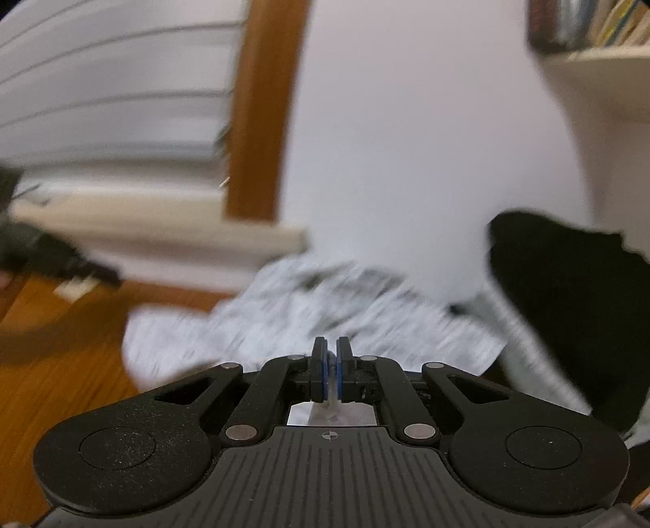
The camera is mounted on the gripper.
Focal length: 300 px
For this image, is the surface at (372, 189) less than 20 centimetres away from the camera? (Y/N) N
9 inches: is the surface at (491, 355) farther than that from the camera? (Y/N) Y
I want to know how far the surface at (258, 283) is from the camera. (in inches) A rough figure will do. 15 inches
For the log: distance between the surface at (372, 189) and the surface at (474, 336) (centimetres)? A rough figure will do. 24 centimetres
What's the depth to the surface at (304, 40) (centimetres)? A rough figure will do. 30 centimetres
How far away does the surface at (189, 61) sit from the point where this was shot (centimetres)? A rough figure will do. 36 centimetres
